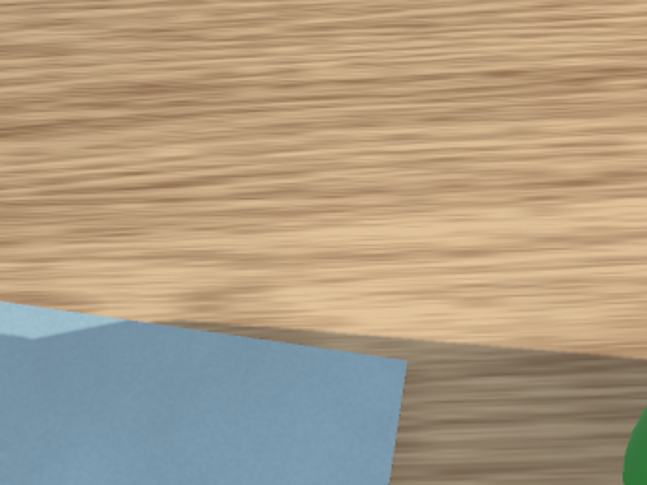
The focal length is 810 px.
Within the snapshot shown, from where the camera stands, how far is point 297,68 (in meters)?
0.164

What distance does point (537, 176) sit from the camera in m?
0.141

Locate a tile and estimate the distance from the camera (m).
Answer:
(62, 478), 0.100 m

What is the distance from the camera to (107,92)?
6.31 inches

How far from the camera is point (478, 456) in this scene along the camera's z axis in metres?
0.104

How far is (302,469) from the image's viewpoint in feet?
0.331
